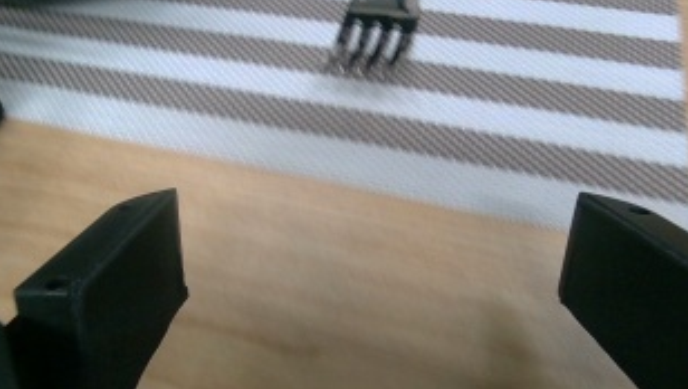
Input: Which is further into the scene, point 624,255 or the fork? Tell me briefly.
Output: The fork is further away.
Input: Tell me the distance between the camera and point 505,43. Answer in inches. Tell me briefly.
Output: Its depth is about 6.2 in.
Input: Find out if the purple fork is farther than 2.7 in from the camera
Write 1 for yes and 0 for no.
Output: I can't spot any purple fork.
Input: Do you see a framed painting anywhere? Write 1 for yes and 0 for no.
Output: 0
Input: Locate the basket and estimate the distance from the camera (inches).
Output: The camera can't see the basket from here.
